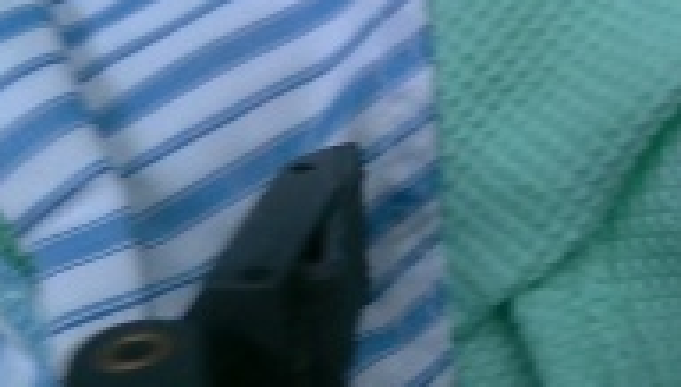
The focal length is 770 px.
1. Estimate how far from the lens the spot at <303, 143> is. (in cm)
10.1 cm
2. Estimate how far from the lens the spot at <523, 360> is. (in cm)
8.6 cm
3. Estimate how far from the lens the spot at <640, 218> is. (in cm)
8.5 cm
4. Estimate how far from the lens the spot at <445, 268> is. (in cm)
8.9 cm
